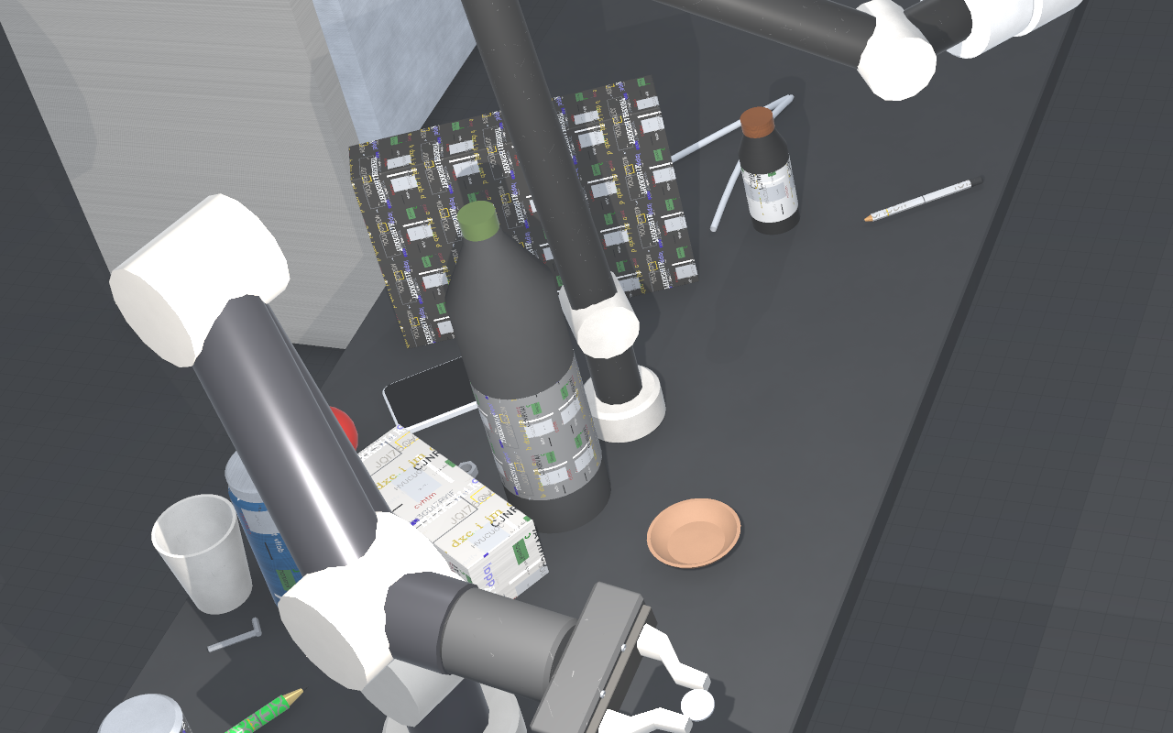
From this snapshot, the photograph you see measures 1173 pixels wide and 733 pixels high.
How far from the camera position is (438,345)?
221.2 cm

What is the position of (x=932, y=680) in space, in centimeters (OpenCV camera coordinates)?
(39.9, 36.2, 274.7)

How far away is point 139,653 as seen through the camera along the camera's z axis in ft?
9.981

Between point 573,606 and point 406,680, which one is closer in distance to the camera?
point 406,680

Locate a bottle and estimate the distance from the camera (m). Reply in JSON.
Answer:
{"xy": [767, 174], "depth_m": 2.185}

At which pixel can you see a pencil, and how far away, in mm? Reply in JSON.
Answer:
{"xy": [924, 199], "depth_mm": 2217}

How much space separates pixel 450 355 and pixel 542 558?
1.019ft

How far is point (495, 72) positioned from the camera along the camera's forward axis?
1819mm

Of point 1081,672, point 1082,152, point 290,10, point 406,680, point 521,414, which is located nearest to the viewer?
point 406,680

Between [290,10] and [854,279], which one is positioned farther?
[290,10]

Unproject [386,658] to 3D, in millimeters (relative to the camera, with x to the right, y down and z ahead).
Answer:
(-132, 192, 1571)

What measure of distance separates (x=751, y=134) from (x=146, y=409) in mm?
1490

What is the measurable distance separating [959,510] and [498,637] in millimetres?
1496

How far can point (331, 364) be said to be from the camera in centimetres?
339.6

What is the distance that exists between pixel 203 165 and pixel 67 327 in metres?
0.480

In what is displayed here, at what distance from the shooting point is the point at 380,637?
1.559 meters

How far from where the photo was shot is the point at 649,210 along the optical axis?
7.034 ft

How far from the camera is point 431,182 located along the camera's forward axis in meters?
2.098

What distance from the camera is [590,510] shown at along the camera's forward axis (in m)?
1.994
